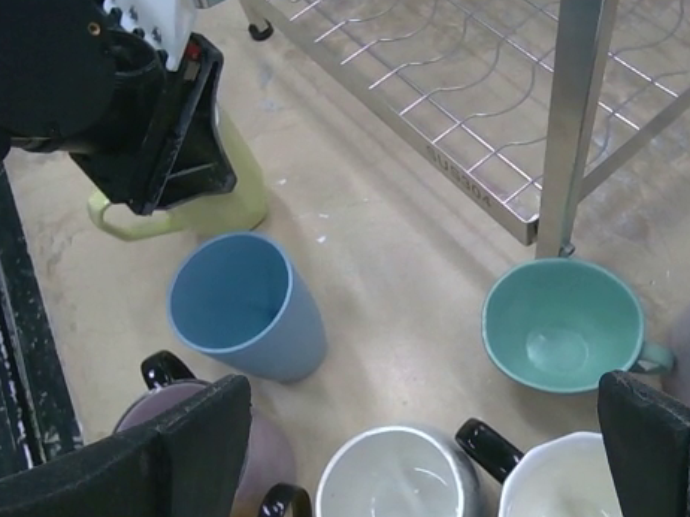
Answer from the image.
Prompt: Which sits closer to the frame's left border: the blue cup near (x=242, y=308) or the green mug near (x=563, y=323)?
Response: The blue cup.

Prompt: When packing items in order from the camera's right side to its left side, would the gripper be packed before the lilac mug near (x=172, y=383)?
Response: Yes.

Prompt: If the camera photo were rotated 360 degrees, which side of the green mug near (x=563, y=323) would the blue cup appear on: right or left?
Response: Left.

